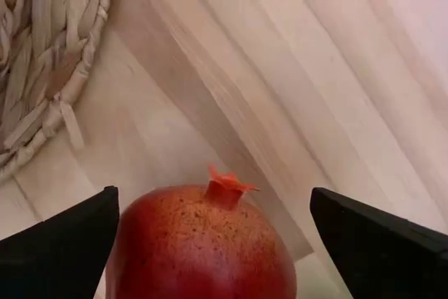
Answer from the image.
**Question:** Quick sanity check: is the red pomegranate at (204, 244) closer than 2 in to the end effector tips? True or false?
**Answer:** True.

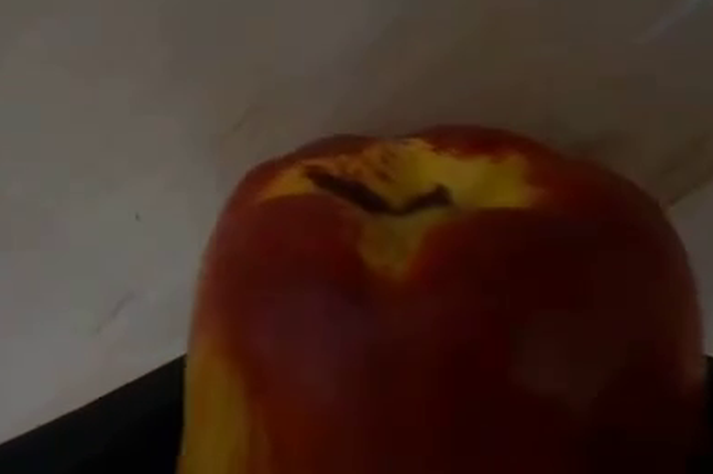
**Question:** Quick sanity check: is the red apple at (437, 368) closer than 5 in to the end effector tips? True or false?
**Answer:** True.

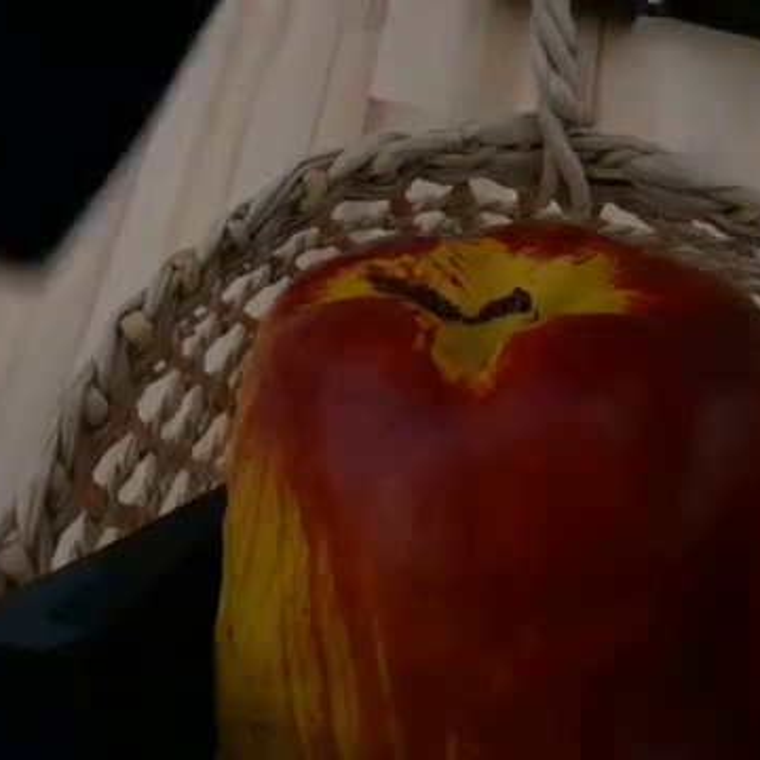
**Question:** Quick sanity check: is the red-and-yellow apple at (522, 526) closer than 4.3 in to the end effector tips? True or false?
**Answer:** True.

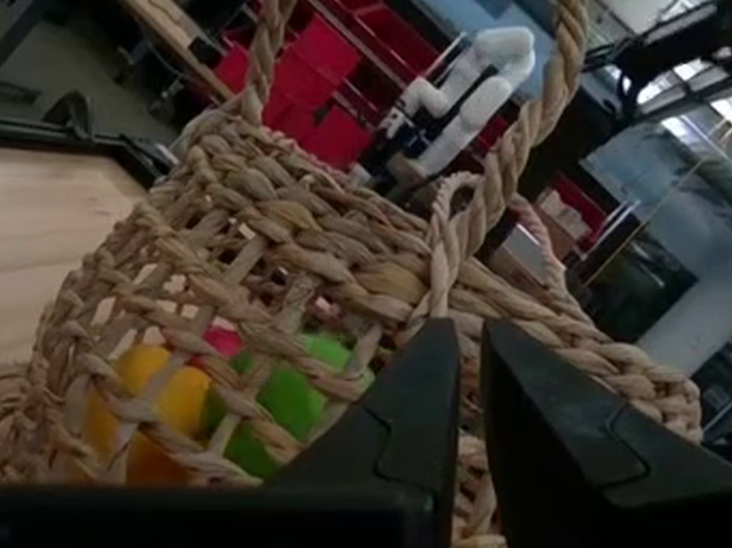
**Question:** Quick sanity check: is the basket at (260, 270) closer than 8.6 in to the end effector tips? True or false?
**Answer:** True.

